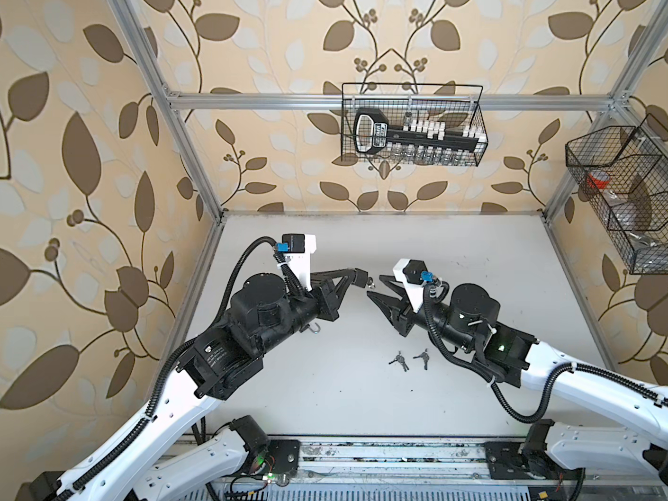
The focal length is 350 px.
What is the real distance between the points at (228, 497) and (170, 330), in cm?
47.8
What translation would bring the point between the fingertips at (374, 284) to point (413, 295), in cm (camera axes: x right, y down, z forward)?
6.6, 1.3, -6.3
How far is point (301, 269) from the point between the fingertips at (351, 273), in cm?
11.2
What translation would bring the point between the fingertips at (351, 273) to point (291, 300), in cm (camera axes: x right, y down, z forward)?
-8.6, 3.1, -11.3
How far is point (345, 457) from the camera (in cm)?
76.5
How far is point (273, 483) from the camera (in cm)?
72.0
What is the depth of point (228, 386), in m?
0.449
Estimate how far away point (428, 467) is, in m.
0.742
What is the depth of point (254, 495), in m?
0.738
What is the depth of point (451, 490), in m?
0.719
